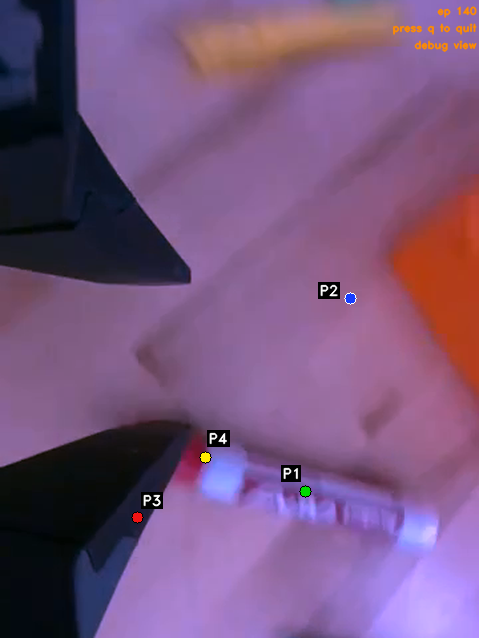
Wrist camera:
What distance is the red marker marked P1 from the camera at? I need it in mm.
148
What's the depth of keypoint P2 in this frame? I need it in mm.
167
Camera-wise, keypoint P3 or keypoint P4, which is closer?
keypoint P3
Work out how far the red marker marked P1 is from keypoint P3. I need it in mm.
86
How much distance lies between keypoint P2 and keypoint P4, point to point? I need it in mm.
80
